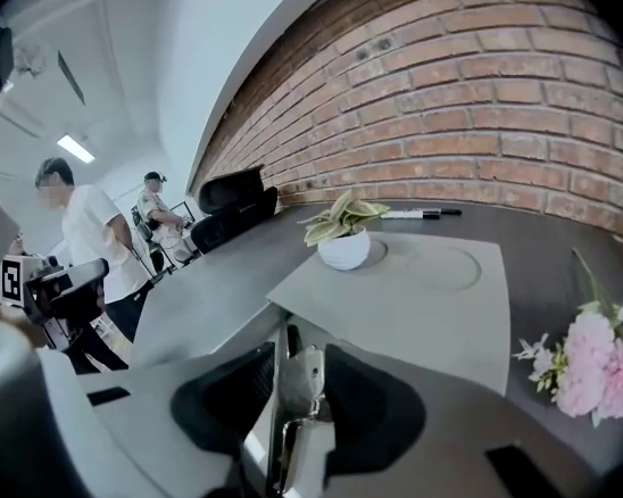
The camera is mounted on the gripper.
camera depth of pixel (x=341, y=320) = 141 millimeters.
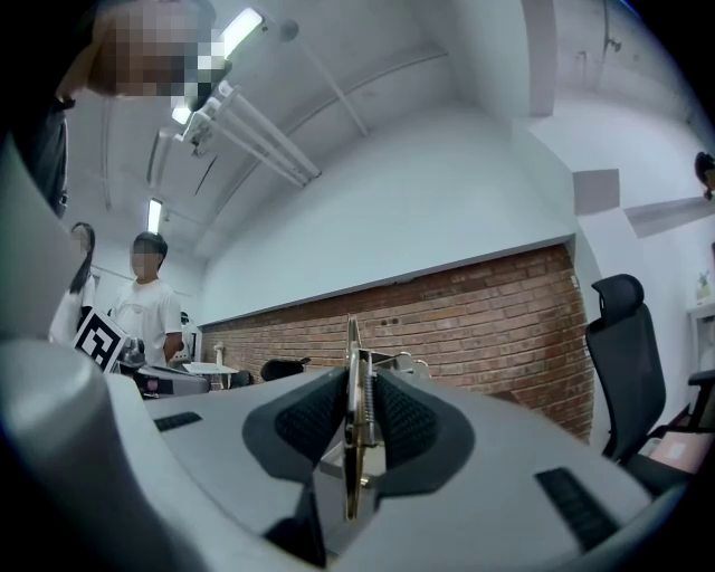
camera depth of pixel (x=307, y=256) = 1277 millimeters.
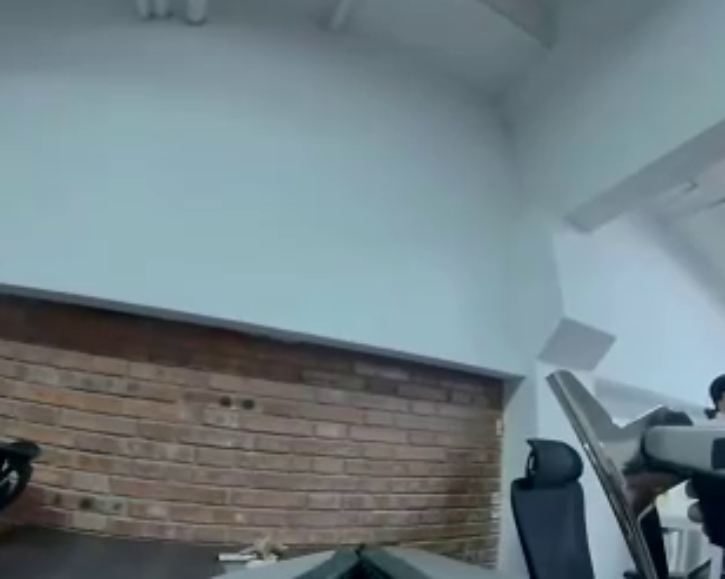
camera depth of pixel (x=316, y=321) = 1067 millimeters.
